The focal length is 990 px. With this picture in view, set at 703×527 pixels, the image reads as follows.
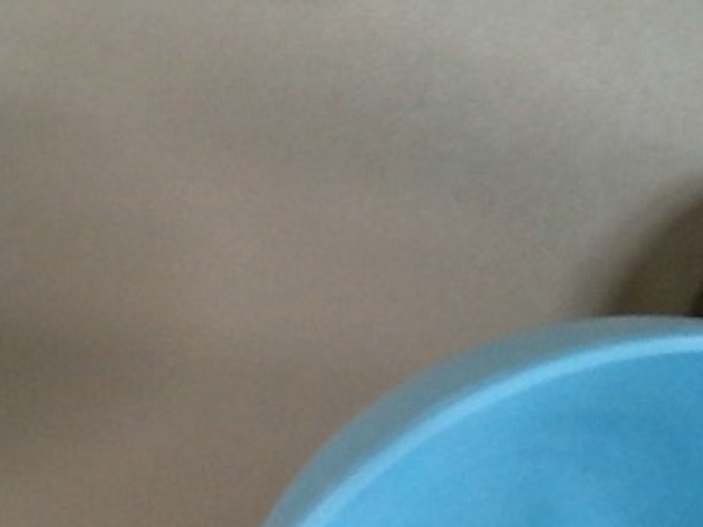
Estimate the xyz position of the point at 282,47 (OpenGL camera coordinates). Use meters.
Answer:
(-0.024, 0.071, -0.343)

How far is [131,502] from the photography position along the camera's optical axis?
0.372 metres

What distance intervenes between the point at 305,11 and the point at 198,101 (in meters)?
0.046

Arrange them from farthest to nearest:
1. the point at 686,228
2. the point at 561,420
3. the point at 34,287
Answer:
the point at 686,228 → the point at 34,287 → the point at 561,420

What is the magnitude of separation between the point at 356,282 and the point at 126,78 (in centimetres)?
11.2

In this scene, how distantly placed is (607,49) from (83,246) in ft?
0.665

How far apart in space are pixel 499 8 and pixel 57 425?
0.217 metres

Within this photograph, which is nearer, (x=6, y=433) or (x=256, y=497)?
(x=6, y=433)

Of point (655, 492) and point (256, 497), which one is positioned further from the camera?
point (256, 497)

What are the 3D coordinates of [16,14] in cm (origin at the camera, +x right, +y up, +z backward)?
(-10.5, 7.7, -31.3)

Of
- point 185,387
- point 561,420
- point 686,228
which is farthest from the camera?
point 686,228

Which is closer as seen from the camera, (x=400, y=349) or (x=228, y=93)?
(x=228, y=93)

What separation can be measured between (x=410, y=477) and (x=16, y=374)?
0.209 meters

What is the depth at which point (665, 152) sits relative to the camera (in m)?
0.403

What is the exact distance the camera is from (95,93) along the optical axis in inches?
12.88

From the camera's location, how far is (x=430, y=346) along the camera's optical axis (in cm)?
39.5

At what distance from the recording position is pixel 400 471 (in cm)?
17.9

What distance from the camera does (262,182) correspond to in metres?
0.354

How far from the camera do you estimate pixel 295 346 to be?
376 millimetres

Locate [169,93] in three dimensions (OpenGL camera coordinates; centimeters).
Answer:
(-6.1, 5.6, -33.5)

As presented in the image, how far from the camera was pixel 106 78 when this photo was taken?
327 millimetres

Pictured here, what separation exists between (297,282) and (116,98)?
0.092m

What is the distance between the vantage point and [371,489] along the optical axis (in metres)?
0.178
